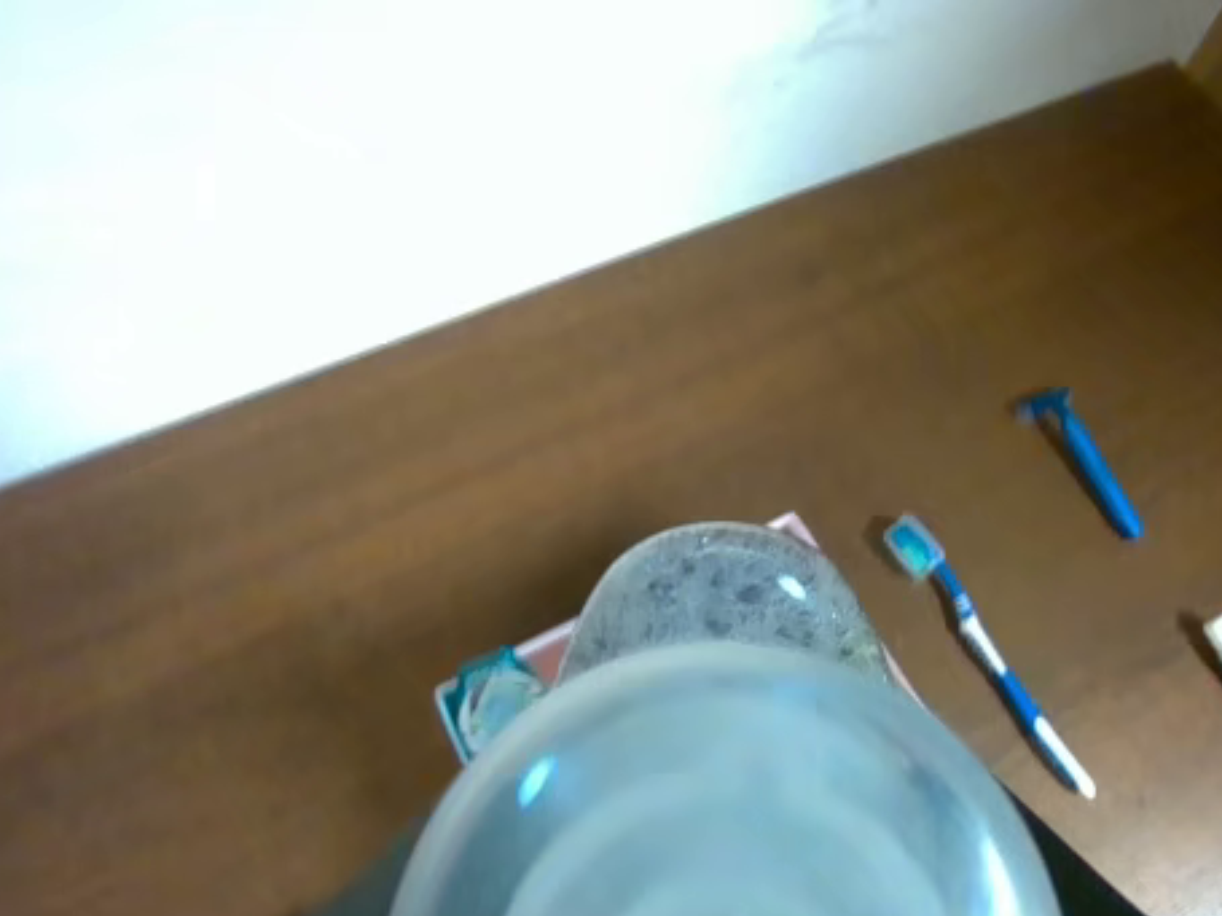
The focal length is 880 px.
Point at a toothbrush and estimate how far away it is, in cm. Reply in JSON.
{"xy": [911, 546], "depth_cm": 53.8}
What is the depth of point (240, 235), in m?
0.45
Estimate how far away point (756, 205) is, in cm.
66.3
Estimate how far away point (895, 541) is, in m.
0.54
